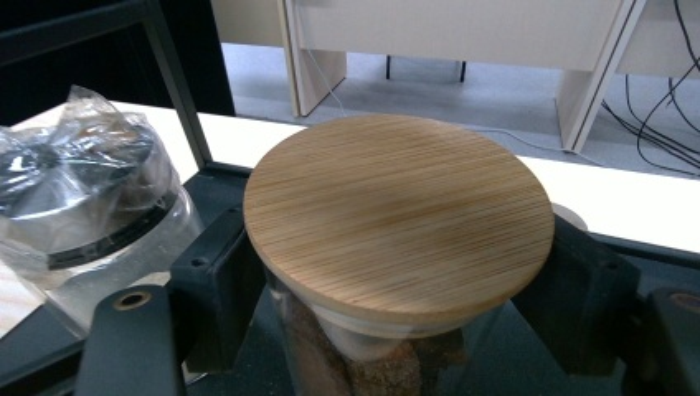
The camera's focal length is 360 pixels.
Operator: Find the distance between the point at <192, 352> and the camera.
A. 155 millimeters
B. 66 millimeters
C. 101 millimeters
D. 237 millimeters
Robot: B
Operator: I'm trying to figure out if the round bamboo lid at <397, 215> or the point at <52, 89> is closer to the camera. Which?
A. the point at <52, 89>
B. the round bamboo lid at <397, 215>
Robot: B
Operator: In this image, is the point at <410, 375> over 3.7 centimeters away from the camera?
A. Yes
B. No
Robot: A
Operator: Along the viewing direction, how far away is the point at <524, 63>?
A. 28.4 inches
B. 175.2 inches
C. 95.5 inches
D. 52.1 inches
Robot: D
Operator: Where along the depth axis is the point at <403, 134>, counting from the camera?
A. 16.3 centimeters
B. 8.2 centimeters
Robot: B
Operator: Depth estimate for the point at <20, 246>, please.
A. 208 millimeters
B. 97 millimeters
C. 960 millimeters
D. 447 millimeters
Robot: B
